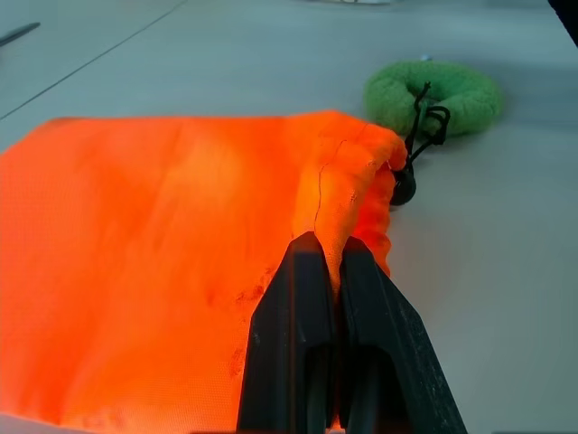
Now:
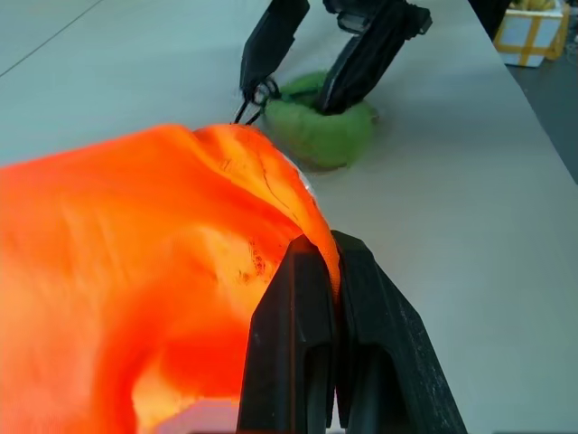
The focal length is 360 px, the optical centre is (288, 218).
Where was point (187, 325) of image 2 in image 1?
hidden
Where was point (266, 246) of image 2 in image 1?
hidden
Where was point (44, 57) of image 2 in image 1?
[133, 48]
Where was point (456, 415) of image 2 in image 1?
on the gripper
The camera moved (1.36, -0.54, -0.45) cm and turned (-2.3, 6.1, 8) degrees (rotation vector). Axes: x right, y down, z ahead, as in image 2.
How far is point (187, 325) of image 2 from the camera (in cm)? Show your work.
Match in image 1: hidden, so can't triangulate
Estimated depth ≈ 11.1 cm
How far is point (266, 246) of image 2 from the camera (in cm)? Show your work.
Match in image 1: hidden, so can't triangulate
Estimated depth ≈ 10.8 cm
